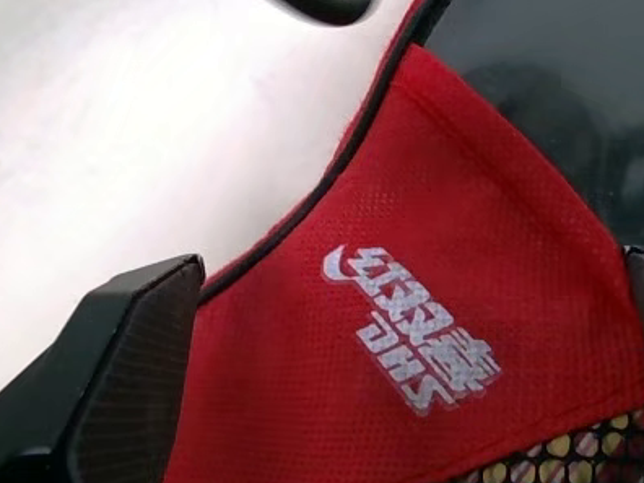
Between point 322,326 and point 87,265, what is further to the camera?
point 87,265

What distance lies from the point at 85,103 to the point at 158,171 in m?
0.04

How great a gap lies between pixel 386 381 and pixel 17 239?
0.359 ft

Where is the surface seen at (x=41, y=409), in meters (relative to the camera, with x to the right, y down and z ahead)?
(-0.027, 0.016, 0.064)

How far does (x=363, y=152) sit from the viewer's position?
0.402 feet

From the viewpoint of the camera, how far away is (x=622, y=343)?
97 mm

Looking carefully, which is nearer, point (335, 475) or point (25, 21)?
point (335, 475)

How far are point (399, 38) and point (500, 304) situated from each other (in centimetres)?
5.9

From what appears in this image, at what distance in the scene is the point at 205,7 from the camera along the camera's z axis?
0.17m

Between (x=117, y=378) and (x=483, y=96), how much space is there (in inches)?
3.36

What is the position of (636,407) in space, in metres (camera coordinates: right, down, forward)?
(0.045, 0.024, 0.092)

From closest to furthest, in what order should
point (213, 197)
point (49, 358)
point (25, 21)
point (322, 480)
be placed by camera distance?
point (49, 358) → point (322, 480) → point (213, 197) → point (25, 21)

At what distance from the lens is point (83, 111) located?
0.574 feet

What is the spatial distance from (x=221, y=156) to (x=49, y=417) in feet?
0.31

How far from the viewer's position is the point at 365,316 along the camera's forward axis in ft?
0.36

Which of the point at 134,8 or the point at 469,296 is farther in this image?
the point at 134,8

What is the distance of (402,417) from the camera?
0.10m

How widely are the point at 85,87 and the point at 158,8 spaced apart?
3.0 centimetres

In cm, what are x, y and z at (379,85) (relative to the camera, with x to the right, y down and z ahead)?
(1.2, -3.1, 12.7)

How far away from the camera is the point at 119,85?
17.5 cm

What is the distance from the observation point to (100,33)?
0.19 meters

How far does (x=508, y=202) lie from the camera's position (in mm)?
109

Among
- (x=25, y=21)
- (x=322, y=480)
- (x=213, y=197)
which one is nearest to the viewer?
(x=322, y=480)
